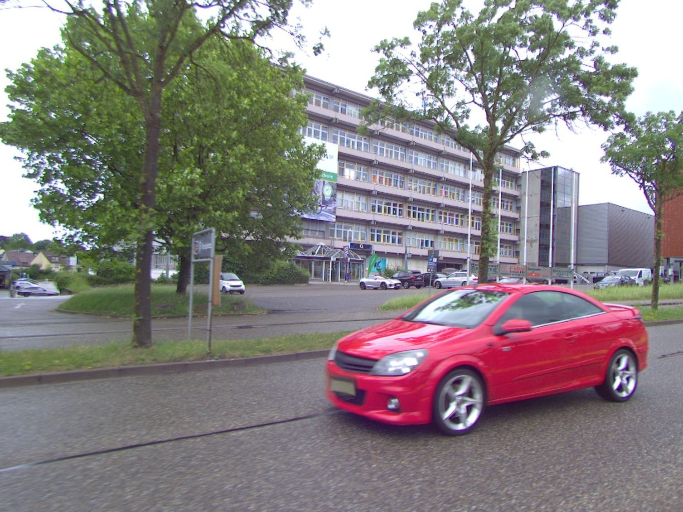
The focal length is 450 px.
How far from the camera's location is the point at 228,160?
14.9 metres

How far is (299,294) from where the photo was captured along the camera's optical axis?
2656cm

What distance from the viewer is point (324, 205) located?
60372 mm

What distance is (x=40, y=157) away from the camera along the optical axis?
61.7 ft

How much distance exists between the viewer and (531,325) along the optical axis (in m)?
4.88

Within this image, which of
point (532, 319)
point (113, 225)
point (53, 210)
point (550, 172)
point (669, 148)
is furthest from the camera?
point (550, 172)

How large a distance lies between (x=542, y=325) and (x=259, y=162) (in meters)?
13.9

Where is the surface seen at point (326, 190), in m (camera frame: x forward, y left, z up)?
(60.65, 1.97, 8.53)

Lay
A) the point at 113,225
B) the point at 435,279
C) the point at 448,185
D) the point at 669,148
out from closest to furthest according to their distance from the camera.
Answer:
the point at 113,225 → the point at 669,148 → the point at 435,279 → the point at 448,185

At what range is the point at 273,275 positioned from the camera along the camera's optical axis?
46.7 m

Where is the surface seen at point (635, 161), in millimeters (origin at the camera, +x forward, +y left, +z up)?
(17369, -11326, 3504)

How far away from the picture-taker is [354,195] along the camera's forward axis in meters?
66.0

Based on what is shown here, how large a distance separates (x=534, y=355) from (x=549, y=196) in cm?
2534

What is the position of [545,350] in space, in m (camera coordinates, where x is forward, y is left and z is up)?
(4.82, -2.21, -0.98)

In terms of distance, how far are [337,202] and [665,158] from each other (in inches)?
1935

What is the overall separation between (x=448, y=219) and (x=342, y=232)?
20770mm

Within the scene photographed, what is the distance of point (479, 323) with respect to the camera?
5.08m

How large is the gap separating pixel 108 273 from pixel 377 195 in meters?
39.0

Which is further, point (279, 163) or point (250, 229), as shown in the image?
point (250, 229)

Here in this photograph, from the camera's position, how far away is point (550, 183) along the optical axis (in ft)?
89.5

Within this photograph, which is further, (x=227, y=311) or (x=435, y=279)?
(x=435, y=279)

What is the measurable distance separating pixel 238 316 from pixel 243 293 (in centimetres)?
548
